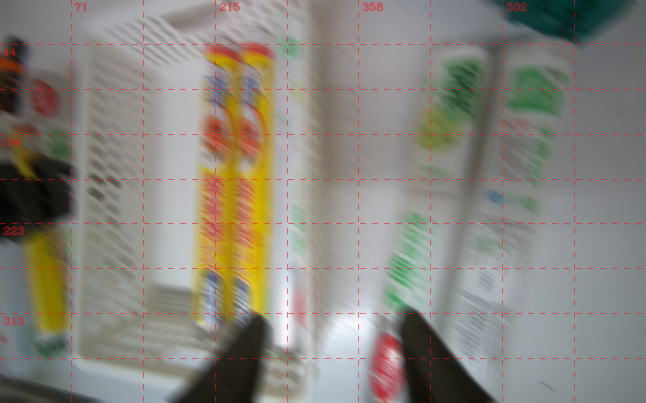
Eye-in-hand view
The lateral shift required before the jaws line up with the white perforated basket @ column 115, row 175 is 249 mm left.
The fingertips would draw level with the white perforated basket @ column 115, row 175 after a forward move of 185 mm.
